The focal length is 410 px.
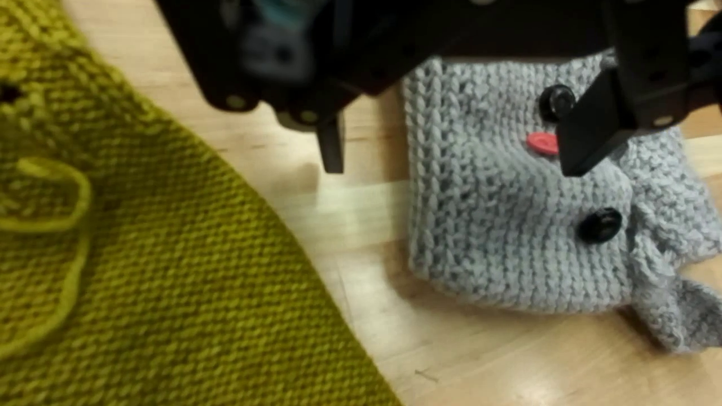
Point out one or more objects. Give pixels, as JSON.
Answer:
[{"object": "wooden tabletop", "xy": [338, 225]}, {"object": "grey knitted cloth", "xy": [507, 225]}]

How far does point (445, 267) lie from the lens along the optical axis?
165 mm

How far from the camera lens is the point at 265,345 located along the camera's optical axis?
139mm

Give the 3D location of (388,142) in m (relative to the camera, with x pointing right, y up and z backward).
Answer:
(0.011, 0.028, -0.186)

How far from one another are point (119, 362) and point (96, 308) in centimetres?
1.8

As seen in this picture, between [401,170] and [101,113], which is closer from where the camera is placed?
[101,113]

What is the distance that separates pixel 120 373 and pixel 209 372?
2.5cm

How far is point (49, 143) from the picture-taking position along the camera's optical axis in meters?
0.125

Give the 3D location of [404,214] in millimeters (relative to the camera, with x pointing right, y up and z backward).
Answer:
(18, -4, -182)

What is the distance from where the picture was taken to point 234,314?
138mm

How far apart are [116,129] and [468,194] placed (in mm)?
130

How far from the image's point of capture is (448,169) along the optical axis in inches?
6.75

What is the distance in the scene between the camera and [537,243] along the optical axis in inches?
7.12

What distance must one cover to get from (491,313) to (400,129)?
0.307 feet

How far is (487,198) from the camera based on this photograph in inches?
6.80

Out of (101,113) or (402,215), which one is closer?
(101,113)

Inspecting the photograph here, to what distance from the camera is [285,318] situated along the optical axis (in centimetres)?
14.4
